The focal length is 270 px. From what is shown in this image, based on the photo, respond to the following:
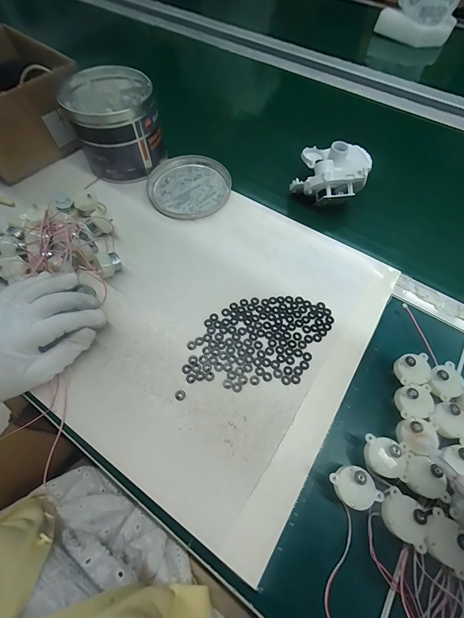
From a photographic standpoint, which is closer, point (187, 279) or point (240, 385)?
point (240, 385)

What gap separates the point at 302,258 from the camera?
0.373m

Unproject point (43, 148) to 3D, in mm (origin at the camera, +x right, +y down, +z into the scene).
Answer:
(-305, -260, 436)

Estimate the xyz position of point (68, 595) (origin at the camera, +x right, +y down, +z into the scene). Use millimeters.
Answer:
(-122, 214, 201)

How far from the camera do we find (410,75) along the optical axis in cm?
76.8

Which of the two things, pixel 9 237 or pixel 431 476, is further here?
pixel 9 237

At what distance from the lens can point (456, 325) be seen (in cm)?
33.2

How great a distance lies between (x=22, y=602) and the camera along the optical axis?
182 millimetres

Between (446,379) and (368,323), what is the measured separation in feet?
0.305

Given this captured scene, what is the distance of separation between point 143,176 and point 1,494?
478mm

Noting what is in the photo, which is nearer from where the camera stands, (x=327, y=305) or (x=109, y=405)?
(x=109, y=405)

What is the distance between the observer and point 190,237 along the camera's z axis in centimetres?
37.9

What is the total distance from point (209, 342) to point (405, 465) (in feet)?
0.725

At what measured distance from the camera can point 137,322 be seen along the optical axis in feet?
1.083

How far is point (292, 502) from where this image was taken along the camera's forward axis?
25.0 centimetres

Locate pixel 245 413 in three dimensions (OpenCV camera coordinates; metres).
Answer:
(0.014, 0.110, 0.283)

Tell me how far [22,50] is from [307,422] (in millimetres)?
649

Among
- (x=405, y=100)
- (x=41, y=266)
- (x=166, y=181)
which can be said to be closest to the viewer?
(x=41, y=266)

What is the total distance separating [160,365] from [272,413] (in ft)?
0.440

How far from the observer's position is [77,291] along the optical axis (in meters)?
0.304

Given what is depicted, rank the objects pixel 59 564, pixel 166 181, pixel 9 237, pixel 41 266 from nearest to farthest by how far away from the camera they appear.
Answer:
1. pixel 59 564
2. pixel 41 266
3. pixel 9 237
4. pixel 166 181

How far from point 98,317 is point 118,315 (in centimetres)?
3.5

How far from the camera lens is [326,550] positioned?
0.232m
